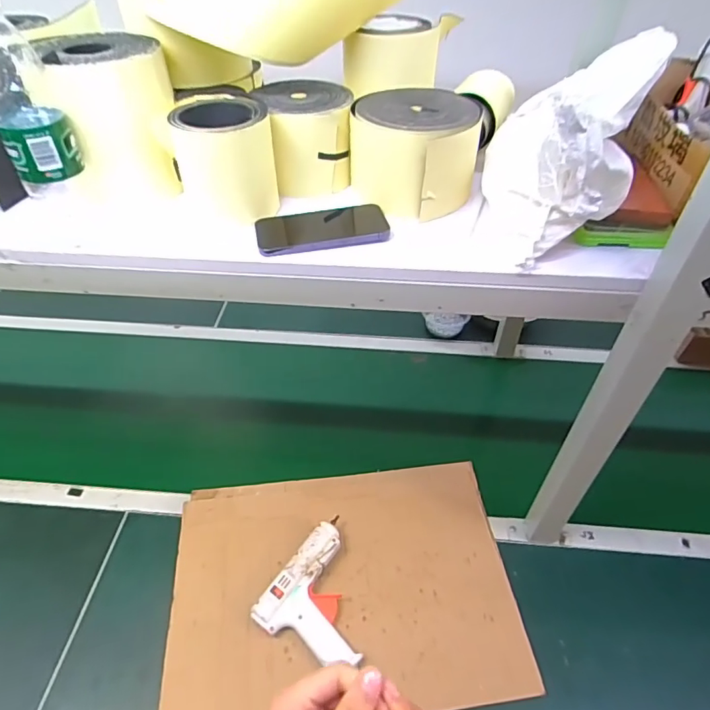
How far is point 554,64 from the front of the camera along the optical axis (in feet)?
2.381

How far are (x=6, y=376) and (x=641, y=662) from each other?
162.1cm

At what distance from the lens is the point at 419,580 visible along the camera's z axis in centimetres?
74.6

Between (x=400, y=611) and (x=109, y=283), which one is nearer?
(x=109, y=283)

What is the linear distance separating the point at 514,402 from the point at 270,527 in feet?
2.146

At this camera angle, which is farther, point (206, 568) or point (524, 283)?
point (206, 568)

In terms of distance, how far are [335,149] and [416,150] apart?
0.115 meters

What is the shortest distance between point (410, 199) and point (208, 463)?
942 millimetres

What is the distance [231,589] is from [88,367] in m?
1.047

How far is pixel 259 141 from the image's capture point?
0.534 meters

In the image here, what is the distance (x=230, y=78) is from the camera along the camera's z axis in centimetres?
63.3

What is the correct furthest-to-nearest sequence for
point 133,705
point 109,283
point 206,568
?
1. point 206,568
2. point 133,705
3. point 109,283

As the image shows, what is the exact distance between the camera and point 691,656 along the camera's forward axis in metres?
0.695

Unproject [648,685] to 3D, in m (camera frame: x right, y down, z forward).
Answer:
(0.400, 0.450, 0.664)

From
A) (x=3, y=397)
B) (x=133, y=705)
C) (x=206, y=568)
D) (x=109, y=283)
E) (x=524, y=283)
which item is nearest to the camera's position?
(x=524, y=283)

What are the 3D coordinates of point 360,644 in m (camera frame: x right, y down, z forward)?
(0.008, 0.407, 0.687)

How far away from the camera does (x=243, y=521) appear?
0.811 metres

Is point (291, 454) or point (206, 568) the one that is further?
point (291, 454)

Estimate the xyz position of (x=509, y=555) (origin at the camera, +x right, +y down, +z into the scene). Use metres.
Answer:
(0.245, 0.319, 0.776)

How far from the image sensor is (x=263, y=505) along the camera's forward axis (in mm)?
829

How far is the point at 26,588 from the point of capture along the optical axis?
75.4 cm

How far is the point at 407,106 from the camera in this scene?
22.22 inches

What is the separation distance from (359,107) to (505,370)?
30.34 inches
